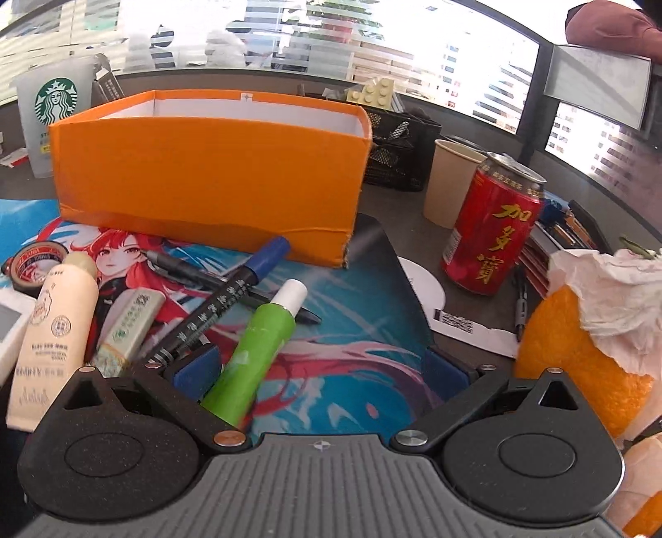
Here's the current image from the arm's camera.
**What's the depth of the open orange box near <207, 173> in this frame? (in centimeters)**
20.1

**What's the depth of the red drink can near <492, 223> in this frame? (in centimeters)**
21.0

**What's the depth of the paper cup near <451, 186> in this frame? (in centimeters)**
32.1

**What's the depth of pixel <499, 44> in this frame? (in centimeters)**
35.7

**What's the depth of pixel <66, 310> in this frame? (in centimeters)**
12.8

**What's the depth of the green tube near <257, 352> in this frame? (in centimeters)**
14.2

